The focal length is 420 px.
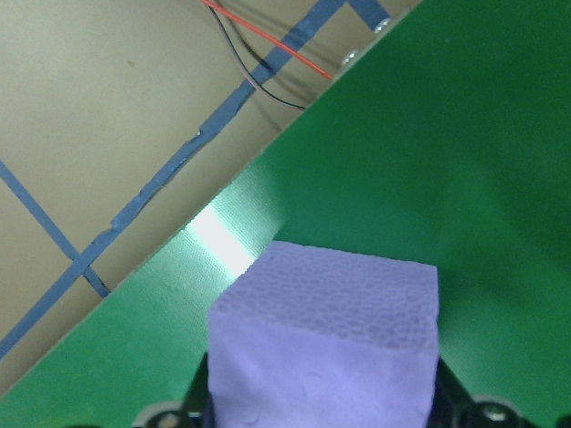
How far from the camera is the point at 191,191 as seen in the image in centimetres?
25.0

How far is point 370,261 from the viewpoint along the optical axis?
151 mm

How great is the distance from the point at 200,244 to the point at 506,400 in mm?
129

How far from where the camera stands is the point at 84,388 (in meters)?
0.21

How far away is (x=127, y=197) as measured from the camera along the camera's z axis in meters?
0.26

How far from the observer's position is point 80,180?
271 millimetres

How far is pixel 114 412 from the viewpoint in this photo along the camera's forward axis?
209mm

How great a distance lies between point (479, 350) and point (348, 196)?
0.238ft

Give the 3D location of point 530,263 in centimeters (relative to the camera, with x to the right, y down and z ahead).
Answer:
(8.1, 1.6, 14.0)

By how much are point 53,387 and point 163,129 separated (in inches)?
5.85

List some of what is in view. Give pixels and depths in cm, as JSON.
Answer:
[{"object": "block", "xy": [325, 346], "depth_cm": 11.1}, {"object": "belt", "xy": [467, 132], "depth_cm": 13.6}]

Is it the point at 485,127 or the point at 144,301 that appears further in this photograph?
the point at 144,301

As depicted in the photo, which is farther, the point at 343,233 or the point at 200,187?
the point at 200,187

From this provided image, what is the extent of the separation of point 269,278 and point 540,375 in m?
0.10

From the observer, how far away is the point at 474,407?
113mm

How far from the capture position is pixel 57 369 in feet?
0.69

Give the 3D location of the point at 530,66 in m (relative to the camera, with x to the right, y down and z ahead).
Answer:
(0.074, -0.045, 0.126)

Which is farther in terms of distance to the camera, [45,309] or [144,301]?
[45,309]
